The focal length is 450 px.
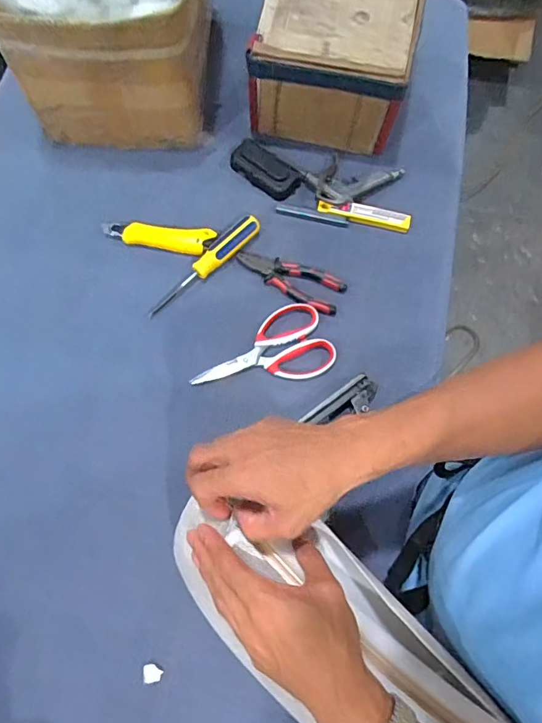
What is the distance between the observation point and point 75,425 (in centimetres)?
57.3

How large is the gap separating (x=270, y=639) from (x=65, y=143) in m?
0.737

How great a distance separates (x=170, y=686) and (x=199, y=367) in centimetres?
37.6

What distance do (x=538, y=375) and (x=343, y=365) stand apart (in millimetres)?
284

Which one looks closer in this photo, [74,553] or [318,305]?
[74,553]

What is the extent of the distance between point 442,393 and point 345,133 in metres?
0.506

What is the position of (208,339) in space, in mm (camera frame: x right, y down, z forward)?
(-87, -28, 621)

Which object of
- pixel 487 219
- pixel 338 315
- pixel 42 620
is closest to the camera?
pixel 42 620

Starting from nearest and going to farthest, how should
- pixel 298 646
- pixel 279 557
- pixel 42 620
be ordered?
pixel 298 646 < pixel 279 557 < pixel 42 620

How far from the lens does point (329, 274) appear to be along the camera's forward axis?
652 mm

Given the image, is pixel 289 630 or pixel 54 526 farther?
pixel 54 526

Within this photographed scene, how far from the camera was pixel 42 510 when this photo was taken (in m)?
0.541

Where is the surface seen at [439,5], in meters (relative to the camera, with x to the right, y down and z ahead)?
(0.280, -0.595, 0.819)

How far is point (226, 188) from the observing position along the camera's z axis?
2.282ft

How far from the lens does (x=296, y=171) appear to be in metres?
0.696

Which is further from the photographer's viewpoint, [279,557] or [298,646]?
[279,557]

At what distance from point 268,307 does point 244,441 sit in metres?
0.318

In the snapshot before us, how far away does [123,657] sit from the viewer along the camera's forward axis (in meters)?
0.484

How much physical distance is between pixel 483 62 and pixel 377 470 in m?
1.917

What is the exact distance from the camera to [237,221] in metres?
0.680

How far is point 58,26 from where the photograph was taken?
1.786 ft

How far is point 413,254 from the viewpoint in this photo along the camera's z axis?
0.684m

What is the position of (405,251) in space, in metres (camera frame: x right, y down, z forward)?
(0.194, -0.158, 0.684)
